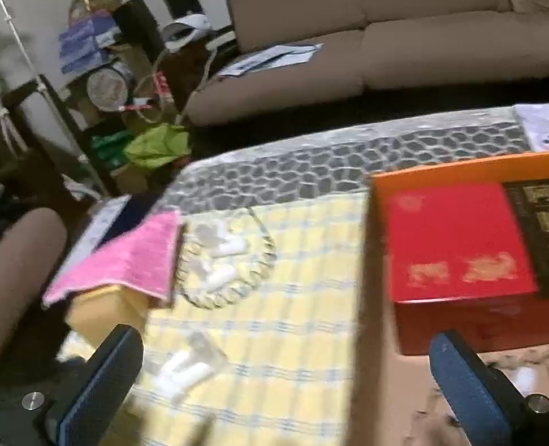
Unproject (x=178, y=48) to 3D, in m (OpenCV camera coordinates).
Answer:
(-0.364, -0.656, 1.166)

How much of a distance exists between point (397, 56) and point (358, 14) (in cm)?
54.0

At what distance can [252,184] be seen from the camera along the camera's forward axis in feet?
1.780

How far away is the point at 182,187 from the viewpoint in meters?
0.619

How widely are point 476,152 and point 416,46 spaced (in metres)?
0.651

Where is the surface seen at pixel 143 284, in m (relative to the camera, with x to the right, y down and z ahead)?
(-0.149, 0.069, 0.373)

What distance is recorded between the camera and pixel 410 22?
108.6cm

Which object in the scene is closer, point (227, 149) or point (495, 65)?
point (495, 65)

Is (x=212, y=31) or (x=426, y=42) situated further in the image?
(x=212, y=31)

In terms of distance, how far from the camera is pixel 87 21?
4.606 ft

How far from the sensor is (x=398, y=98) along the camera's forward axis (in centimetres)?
93.8

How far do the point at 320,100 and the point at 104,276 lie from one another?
32.82 inches

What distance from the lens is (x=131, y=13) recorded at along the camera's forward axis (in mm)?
1411

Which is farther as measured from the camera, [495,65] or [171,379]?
[495,65]

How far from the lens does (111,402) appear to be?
80 mm

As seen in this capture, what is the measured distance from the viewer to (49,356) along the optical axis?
75.1 cm

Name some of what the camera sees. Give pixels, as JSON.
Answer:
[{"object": "brown sofa", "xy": [418, 16]}]

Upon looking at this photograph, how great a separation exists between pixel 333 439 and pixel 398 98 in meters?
0.949
